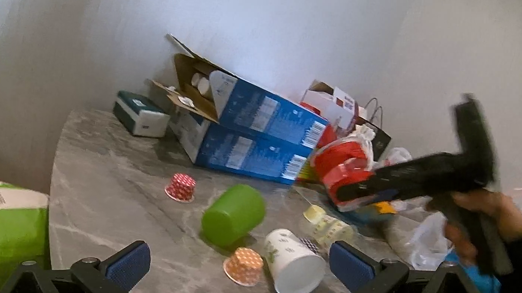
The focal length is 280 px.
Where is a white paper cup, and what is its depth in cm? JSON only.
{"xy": [297, 270], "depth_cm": 32.8}
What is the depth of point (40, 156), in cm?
62.4
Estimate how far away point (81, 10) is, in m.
0.493
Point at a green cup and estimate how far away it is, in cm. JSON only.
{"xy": [239, 208], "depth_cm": 38.1}
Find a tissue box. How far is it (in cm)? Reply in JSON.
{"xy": [142, 118], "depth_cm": 58.2}
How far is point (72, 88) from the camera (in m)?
0.586
